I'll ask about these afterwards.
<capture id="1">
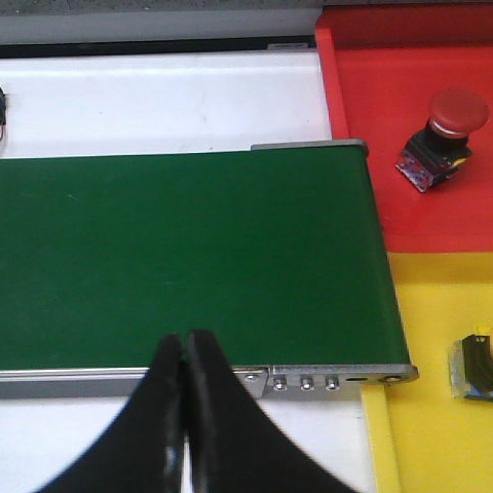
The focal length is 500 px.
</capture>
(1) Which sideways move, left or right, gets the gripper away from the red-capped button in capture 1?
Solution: Left
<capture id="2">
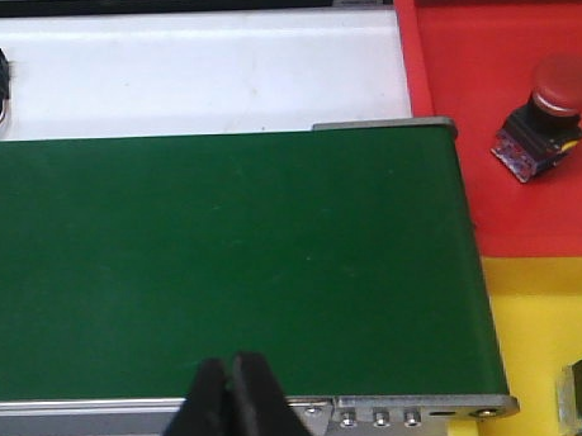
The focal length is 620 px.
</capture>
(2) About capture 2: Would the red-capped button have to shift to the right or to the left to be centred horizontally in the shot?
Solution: Left
